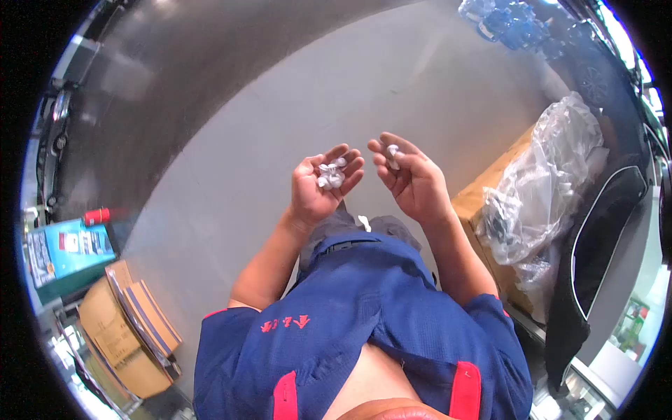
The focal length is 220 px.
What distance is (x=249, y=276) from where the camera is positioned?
35.3 centimetres

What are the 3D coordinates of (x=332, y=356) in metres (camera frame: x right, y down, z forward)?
(-0.016, 0.133, 0.171)

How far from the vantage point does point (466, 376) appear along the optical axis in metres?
0.124

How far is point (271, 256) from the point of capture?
1.189 ft

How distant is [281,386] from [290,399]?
0.016 m

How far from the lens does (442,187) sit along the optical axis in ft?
1.006

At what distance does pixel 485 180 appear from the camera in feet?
3.857

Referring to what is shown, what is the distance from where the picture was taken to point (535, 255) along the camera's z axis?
96.6cm

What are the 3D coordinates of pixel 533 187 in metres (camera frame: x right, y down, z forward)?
(1.075, -0.169, 0.893)

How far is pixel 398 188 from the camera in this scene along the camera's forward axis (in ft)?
1.133

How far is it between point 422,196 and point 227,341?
349mm

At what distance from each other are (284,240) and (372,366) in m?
0.262

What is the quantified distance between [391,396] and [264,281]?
293 mm

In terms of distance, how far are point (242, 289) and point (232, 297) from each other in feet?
0.113

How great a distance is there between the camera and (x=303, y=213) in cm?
37.0

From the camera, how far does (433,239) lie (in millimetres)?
339

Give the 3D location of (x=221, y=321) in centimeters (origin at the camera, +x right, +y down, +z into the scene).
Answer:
(-20.4, 16.7, 26.6)
